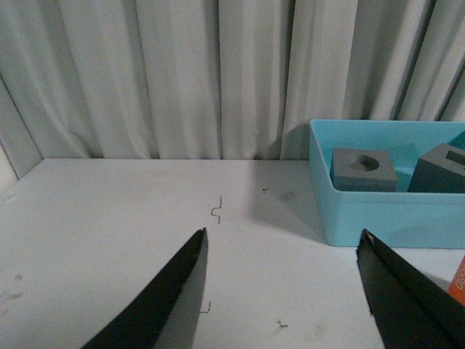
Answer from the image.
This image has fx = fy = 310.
Left or right: which way must the jaws travel to line up with the recessed cube at (358, 169)?
Right!
How far is it from the fingertips to the blue box at (409, 220)?
About 37.4 cm straight-line.
how far till the fingertips are even with the recessed cube at (358, 169)
Looks like 32.7 cm.
